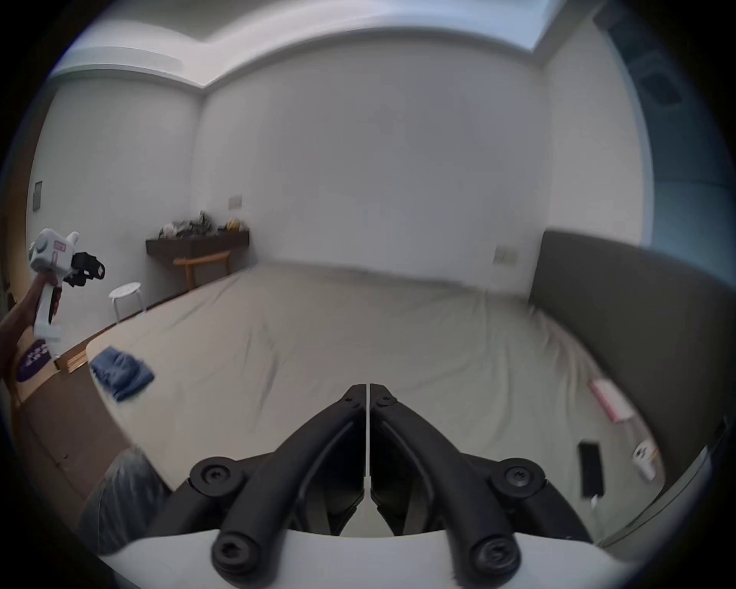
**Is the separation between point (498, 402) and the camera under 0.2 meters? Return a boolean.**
false

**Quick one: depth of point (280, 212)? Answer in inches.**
The camera is 60 inches from point (280, 212).

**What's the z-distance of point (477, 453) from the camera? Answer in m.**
It's about 0.32 meters away.

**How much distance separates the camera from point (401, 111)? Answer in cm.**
That's 111 centimeters.

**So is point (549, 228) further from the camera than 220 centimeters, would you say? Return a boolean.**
false

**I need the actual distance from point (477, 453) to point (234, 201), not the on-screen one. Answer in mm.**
~2219 millimeters

